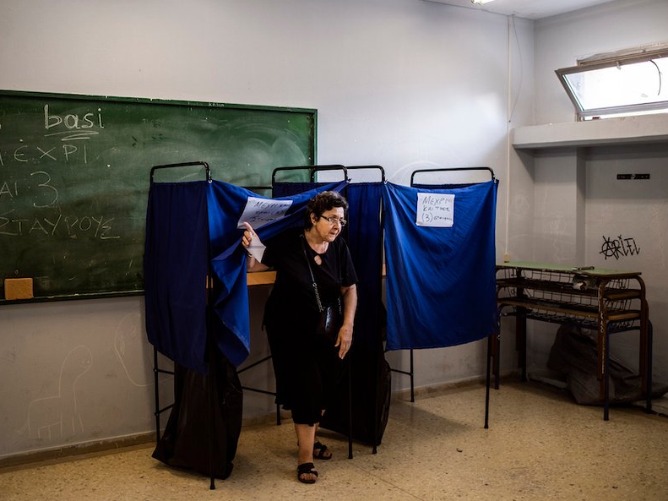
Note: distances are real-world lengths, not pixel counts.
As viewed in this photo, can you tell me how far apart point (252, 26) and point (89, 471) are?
2633 millimetres

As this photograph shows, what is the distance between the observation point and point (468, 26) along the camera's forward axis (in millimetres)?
5130

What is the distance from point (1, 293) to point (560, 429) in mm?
3243

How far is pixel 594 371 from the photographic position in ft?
15.7

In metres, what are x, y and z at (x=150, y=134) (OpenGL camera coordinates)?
(-1.01, 0.64, -3.86)

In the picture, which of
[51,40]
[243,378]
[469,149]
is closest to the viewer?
[51,40]

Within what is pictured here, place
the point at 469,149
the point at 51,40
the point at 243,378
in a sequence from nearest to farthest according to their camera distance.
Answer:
the point at 51,40 < the point at 243,378 < the point at 469,149

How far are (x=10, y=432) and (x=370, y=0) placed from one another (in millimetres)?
3378

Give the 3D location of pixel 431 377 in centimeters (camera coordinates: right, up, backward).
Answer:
(70, -91, -508)

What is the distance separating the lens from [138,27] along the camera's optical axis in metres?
3.81

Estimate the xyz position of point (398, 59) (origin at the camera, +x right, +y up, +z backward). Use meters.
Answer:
(0.44, 1.30, -4.80)

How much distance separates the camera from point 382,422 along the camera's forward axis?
394 centimetres

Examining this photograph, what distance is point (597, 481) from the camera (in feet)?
11.4

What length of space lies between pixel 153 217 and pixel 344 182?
3.38ft

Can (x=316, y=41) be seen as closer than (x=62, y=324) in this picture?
No

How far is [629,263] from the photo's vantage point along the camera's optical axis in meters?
5.03

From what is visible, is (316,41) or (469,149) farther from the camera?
(469,149)

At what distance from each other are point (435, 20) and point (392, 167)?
1.11m

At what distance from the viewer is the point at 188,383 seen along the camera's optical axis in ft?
11.6

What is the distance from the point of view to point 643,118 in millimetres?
4572

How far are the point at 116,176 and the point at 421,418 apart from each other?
7.76 feet

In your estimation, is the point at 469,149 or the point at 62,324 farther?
the point at 469,149

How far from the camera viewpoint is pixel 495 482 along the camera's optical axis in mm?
3451
